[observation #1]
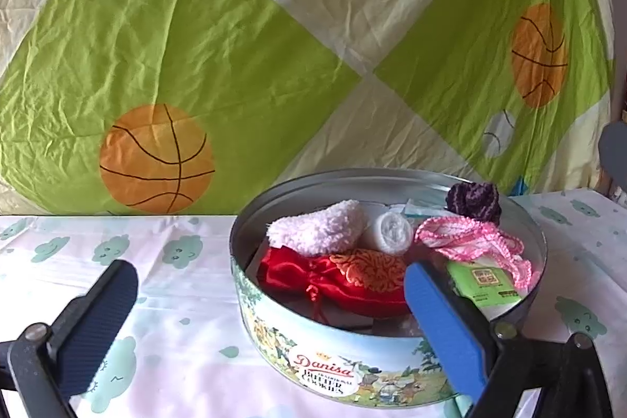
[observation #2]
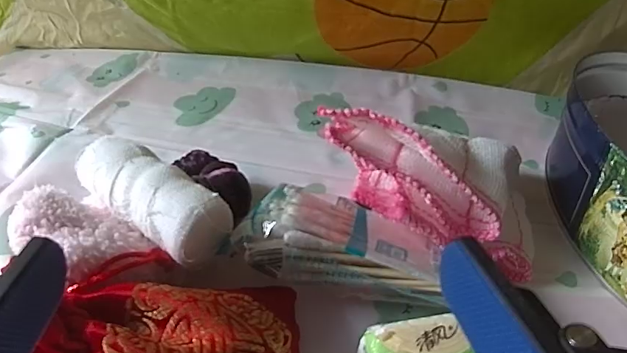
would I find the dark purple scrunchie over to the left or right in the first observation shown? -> right
